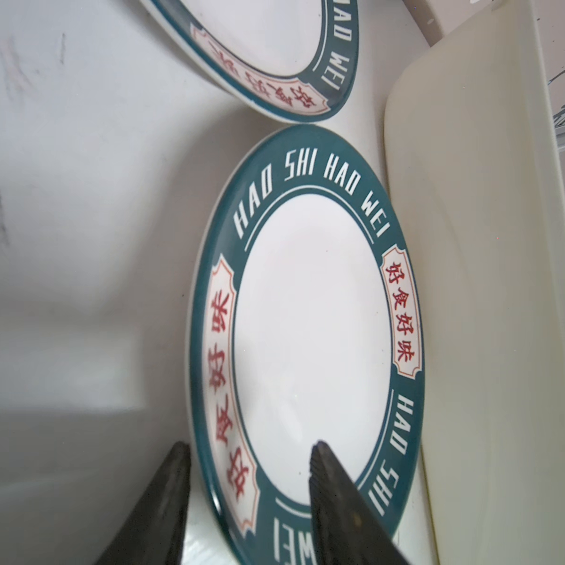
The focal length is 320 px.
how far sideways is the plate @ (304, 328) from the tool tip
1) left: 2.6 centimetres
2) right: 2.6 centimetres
2)

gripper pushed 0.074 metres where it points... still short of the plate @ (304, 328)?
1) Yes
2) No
2)

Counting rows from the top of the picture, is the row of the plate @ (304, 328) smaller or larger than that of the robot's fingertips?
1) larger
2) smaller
2)

